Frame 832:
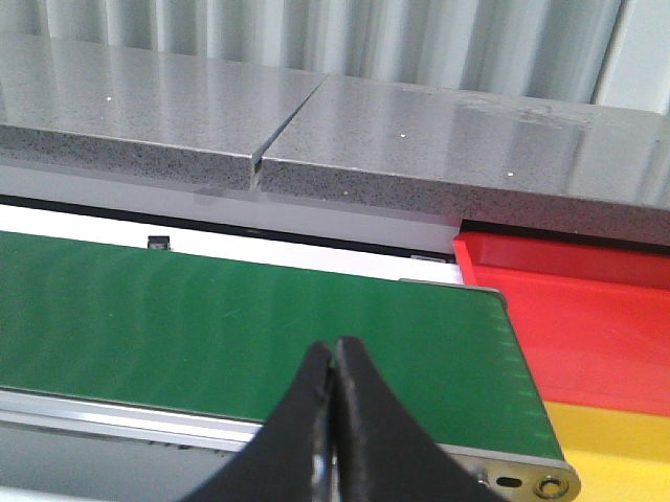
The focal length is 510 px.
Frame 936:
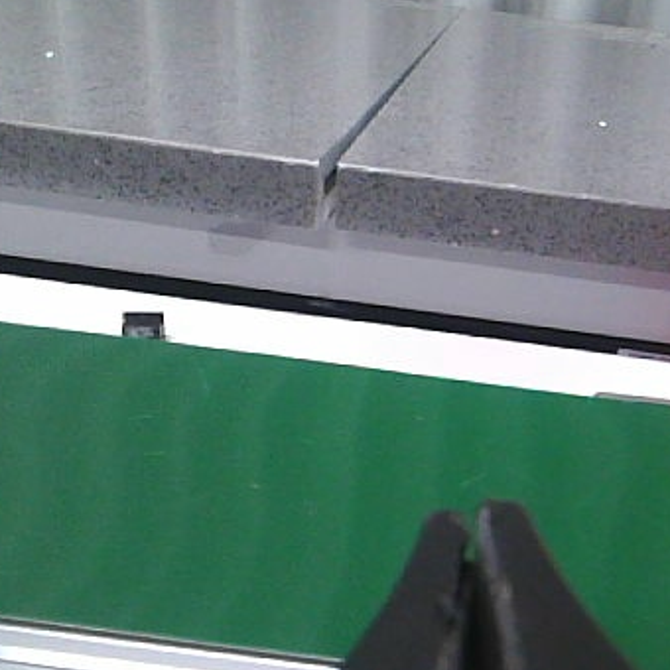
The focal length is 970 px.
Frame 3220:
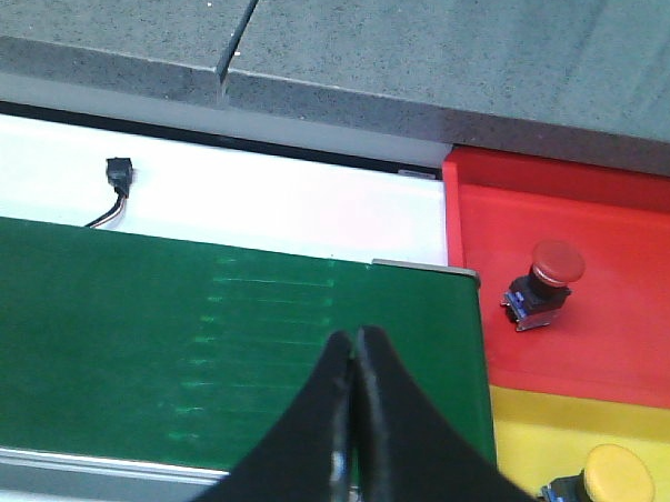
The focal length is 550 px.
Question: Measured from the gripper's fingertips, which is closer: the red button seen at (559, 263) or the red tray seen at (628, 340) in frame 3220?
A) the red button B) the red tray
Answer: A)

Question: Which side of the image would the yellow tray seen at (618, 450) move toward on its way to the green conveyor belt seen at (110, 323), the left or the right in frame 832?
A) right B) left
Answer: B)

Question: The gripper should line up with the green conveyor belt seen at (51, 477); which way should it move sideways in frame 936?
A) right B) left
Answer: B)

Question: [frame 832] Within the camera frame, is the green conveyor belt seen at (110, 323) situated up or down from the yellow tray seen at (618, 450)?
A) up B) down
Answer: A)

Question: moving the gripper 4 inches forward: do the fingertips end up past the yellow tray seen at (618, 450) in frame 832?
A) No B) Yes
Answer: A)

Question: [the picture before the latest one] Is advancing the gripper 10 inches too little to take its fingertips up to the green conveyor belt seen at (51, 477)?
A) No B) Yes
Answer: A)

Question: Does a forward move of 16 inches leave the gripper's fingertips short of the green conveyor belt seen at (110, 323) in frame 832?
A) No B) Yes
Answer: A)

